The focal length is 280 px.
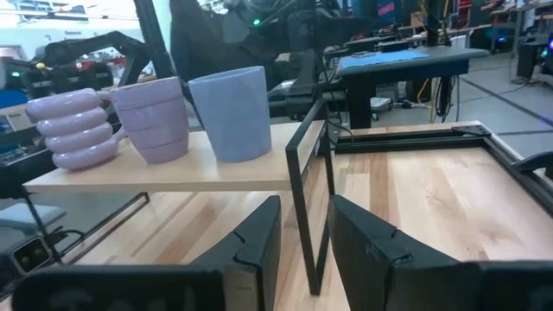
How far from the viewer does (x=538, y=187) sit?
401 mm

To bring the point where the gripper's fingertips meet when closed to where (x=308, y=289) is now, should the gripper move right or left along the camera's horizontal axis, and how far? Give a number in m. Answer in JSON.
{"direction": "right", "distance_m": 0.027}

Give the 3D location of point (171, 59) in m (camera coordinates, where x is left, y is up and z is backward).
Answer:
(0.273, 0.256, -0.722)

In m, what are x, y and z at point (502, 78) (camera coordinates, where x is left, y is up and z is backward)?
(-3.593, 1.270, -4.414)

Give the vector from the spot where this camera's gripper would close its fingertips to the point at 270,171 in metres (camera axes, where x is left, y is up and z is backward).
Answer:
(0.017, 0.004, -0.187)

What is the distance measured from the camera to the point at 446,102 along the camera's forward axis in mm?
1239

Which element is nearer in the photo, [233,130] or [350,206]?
[350,206]

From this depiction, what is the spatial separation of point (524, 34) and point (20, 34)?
6.74m

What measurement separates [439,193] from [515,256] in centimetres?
15.0

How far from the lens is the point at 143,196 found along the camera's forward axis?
63.5 centimetres

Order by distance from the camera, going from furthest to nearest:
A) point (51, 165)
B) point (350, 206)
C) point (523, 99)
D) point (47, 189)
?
point (523, 99) → point (51, 165) → point (47, 189) → point (350, 206)

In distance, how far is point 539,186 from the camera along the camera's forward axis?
405 mm

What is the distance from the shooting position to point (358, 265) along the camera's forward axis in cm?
7.6

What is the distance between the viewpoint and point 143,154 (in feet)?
1.23

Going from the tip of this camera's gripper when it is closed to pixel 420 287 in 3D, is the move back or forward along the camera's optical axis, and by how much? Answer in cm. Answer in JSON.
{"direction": "back", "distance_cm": 6.1}

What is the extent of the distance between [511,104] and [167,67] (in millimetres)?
3980

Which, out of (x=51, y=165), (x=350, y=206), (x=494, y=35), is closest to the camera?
(x=350, y=206)

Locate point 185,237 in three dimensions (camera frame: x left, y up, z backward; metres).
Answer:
(0.153, -0.132, -0.466)

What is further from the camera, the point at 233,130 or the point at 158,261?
the point at 158,261

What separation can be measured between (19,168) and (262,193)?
376 millimetres

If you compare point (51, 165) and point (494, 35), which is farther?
point (494, 35)

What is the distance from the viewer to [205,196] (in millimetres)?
590

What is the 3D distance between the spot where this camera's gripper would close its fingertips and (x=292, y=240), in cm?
31.9

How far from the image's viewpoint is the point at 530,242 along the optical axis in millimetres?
332

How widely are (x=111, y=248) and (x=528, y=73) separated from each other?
16.560 feet

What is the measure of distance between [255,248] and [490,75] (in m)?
6.06

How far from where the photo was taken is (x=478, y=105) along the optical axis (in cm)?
343.4
